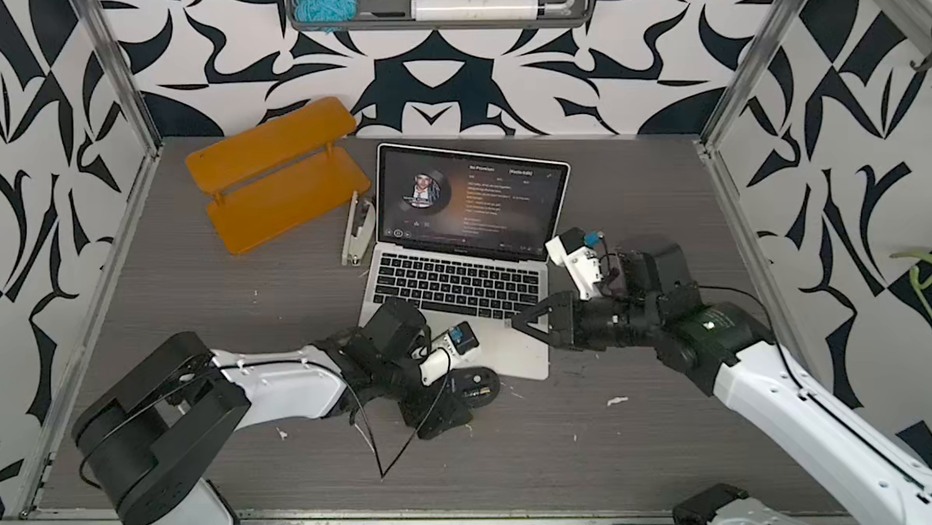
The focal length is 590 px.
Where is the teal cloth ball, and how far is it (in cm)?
(328, 7), 92.2 cm
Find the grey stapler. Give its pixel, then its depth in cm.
(361, 214), 107.6 cm
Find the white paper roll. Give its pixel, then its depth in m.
(508, 9), 0.915 m
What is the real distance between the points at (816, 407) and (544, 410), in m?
0.432
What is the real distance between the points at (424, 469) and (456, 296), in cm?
27.3
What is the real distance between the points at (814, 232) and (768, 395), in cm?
59.9
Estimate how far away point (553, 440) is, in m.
0.851
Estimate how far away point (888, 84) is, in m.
0.824
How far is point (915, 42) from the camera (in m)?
0.746
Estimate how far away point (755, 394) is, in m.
0.515
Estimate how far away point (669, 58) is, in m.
1.116
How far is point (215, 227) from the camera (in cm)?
107.3
